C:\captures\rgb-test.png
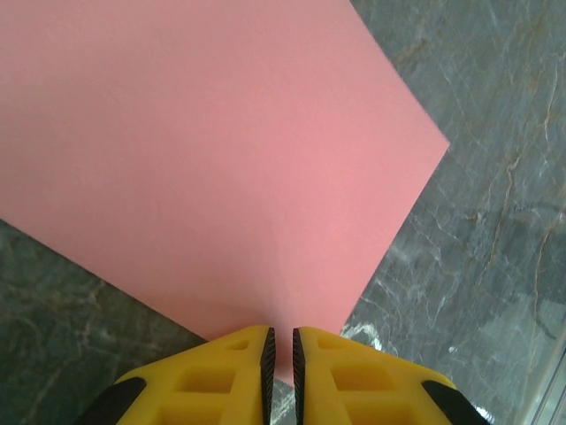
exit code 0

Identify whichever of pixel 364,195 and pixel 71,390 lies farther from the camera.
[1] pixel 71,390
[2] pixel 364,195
2
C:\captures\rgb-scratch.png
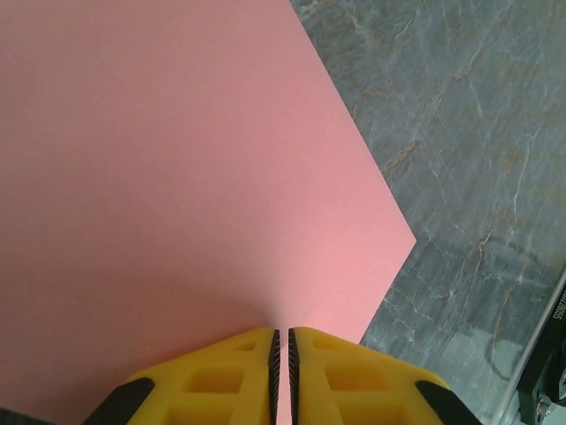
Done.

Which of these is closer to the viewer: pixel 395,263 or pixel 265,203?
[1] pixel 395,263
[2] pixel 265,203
2
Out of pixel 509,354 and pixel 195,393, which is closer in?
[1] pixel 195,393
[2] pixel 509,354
1
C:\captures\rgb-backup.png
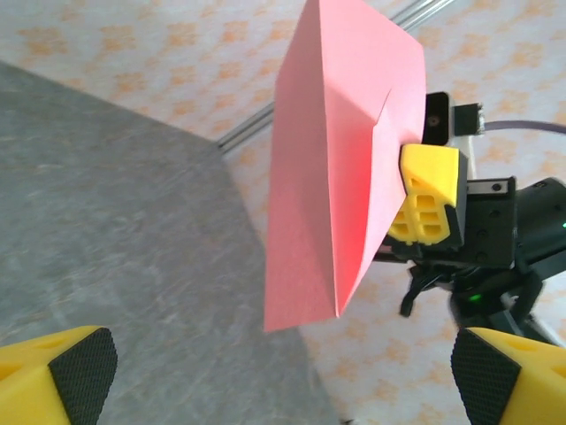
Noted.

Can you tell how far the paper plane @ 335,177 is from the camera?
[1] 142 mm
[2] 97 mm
1
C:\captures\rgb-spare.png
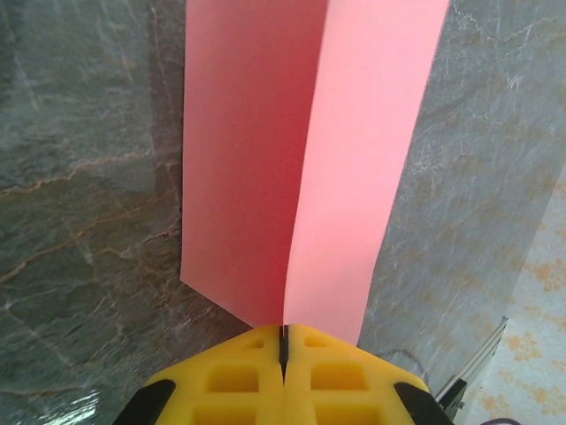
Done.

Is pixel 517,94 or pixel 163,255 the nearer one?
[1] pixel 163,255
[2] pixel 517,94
1
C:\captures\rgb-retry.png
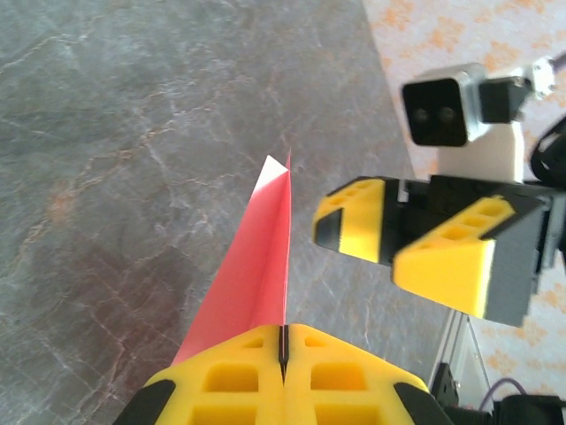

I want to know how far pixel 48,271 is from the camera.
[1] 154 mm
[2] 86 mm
1
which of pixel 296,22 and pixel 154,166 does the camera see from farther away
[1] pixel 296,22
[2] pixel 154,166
1
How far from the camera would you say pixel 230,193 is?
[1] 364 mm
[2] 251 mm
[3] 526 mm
2
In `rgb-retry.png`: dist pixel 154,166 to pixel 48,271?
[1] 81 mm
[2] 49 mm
1
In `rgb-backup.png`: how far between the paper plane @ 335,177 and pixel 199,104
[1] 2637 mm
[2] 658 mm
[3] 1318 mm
2
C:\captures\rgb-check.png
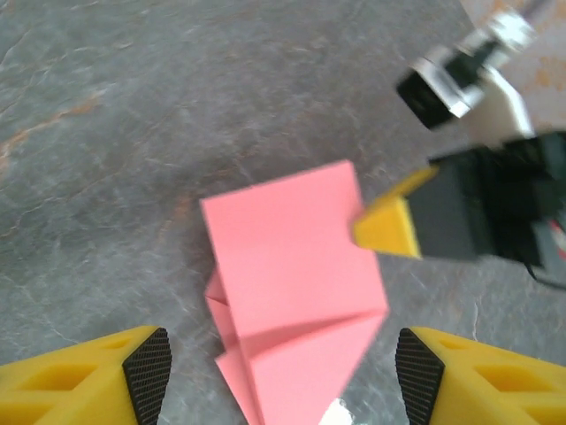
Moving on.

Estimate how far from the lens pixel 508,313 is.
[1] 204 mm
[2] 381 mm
2
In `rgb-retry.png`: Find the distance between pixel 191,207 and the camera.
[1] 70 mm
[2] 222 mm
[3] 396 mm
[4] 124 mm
2
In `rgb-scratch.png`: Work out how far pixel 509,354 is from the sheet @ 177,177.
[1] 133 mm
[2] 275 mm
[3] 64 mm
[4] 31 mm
2
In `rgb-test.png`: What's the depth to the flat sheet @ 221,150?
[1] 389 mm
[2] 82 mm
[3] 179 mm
2
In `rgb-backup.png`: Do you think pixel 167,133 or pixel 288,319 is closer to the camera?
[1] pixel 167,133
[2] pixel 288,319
2
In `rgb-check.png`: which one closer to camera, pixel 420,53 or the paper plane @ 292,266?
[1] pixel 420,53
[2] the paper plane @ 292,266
2
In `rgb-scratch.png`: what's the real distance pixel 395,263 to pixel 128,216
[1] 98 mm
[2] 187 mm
1
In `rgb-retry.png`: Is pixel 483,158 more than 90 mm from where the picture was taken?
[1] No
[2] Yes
2
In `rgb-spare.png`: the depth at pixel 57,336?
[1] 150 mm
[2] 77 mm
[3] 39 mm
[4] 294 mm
2
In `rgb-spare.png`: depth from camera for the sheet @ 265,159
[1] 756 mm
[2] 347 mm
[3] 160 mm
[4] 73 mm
4
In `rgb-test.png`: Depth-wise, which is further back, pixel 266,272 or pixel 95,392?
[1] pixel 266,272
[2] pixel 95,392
1
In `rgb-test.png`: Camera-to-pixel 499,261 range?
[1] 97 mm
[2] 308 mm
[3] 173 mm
3
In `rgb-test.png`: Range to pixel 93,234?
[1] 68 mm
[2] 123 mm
1
